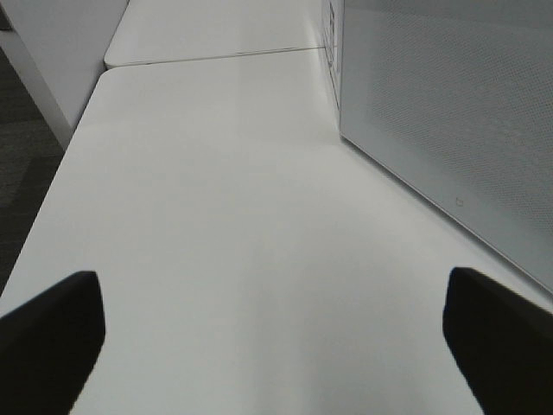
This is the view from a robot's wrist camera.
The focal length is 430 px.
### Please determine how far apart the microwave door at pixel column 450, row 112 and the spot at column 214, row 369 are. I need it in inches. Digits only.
11.6

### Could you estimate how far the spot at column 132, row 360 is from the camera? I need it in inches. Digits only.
14.4

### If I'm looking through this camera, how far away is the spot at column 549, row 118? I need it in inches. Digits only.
11.6

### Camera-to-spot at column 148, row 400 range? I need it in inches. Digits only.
13.5

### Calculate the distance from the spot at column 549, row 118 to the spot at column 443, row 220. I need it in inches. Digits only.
6.5

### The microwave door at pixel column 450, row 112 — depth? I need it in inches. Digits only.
14.5

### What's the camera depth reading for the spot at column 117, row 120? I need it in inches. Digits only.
23.9

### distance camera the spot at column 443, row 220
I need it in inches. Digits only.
17.2

